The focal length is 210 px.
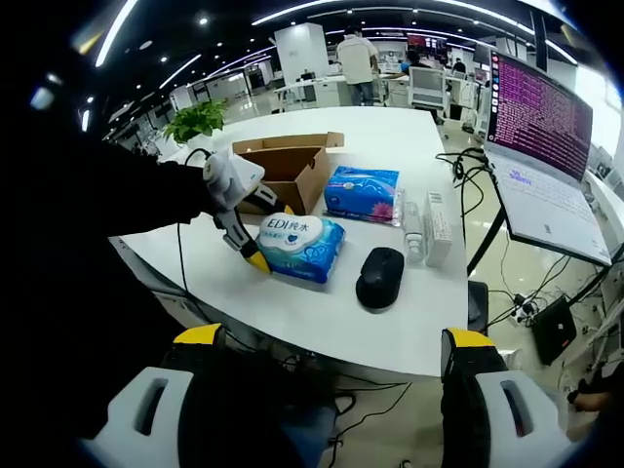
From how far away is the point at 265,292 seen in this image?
1.041 feet

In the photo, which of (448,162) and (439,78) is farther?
(439,78)

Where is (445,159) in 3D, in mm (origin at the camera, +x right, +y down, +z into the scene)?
(343, -230, 497)

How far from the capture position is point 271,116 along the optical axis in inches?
45.98

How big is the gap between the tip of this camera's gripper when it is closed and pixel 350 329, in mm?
150

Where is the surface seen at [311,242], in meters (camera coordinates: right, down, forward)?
(-0.023, 0.006, 0.298)

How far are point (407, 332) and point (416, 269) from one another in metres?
0.10

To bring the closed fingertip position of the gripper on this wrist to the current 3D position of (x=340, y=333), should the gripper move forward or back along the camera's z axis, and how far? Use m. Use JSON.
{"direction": "forward", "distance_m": 0.129}

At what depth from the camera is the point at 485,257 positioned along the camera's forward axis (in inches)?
40.71

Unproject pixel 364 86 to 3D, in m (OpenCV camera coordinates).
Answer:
(0.505, -2.081, 2.220)

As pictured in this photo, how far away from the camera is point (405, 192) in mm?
426

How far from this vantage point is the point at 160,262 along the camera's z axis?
0.41 meters

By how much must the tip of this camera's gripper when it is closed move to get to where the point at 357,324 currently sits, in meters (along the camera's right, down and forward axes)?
(0.030, 0.062, 0.134)

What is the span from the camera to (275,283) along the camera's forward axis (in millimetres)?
326

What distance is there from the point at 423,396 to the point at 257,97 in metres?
7.29

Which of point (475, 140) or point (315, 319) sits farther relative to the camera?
point (475, 140)

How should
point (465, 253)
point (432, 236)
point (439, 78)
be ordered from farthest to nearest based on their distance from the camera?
point (439, 78) > point (465, 253) > point (432, 236)

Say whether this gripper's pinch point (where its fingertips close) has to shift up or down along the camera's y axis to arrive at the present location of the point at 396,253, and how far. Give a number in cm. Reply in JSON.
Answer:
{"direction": "up", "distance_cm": 3.1}

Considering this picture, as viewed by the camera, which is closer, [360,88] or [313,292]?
[313,292]

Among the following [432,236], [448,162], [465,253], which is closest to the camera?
[432,236]

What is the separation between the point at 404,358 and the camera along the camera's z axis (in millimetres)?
218

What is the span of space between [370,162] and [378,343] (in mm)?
459

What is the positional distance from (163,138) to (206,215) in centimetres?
141.4

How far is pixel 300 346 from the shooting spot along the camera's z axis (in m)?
0.25

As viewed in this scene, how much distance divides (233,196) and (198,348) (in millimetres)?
207

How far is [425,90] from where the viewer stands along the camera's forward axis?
180.6 centimetres

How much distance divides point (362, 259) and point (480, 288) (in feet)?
3.06
